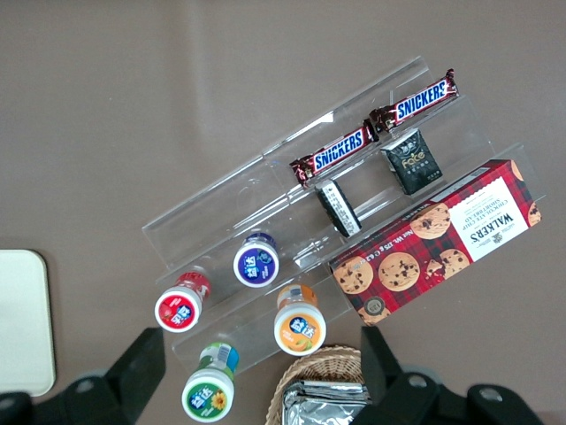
[INFO] camera range to the point at column 409, row 320: 60.2 cm.
[INFO] camera-to-point at column 94, row 254 distance: 57.9 cm.
[INFO] the point at column 447, row 347 z distance from camera: 61.3 cm.
[INFO] estimated depth of the point at column 211, row 150: 56.2 cm.
[INFO] depth of the point at column 211, row 151: 56.2 cm.
